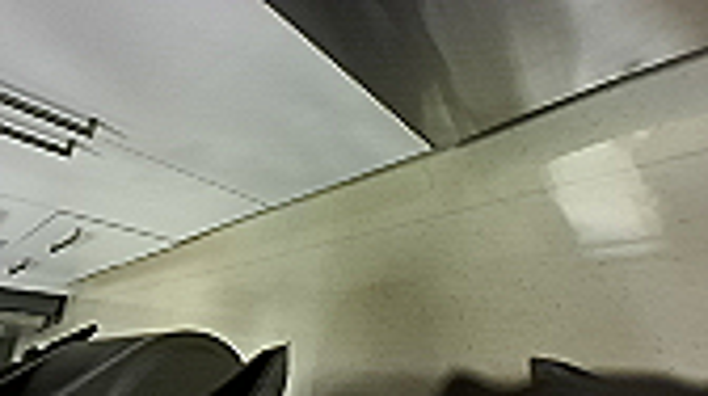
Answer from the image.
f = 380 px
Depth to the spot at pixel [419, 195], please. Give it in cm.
85.3 cm
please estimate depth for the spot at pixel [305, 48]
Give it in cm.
52.7 cm
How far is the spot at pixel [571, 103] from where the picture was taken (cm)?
71.4 cm
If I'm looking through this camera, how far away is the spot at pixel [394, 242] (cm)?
85.6 cm
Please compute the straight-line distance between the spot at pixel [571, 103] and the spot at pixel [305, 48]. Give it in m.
0.512 m
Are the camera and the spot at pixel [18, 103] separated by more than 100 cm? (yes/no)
No
